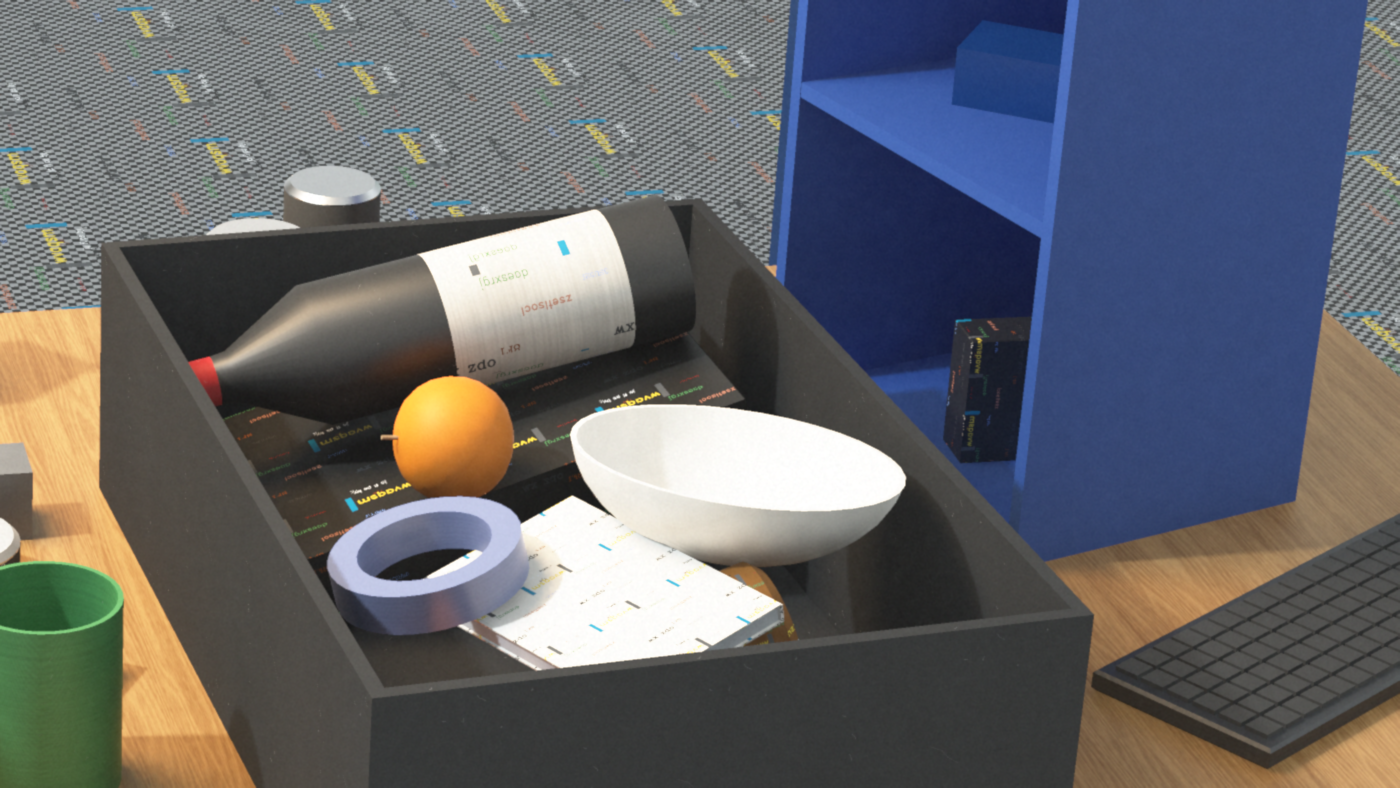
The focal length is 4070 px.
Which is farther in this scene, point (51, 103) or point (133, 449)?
point (51, 103)

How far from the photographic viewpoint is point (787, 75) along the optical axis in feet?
16.615

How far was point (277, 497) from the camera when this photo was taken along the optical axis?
2474 millimetres

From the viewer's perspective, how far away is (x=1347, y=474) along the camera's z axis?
275.5 cm

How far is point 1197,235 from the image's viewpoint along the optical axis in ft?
8.410

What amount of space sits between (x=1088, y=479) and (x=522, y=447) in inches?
14.87

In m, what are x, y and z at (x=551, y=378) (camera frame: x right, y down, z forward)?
(-0.093, -0.010, 2.534)

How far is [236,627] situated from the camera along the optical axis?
228.6 cm

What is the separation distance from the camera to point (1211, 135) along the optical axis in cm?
253.6

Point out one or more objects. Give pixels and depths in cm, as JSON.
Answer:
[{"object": "bottle", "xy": [463, 315], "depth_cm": 246.2}]

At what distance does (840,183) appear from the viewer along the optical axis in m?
2.752

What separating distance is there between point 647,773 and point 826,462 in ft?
1.084

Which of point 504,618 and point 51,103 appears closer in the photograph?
point 504,618

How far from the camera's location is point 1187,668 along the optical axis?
96.32 inches

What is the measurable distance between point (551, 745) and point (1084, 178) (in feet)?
1.979

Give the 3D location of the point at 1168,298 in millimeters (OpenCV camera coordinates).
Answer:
(296, -60, 2571)

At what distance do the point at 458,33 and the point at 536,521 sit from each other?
397.8 cm

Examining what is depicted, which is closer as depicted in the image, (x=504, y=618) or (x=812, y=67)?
(x=504, y=618)
